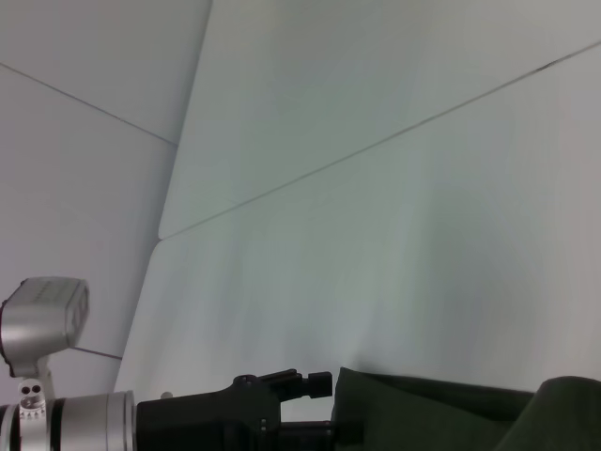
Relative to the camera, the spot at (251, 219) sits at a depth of 27.8 inches.
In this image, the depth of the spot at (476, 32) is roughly 19.1 inches.
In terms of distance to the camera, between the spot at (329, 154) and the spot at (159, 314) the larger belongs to the spot at (159, 314).
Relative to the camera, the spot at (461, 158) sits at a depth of 17.6 inches.
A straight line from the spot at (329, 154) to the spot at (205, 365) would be 11.4 inches long.
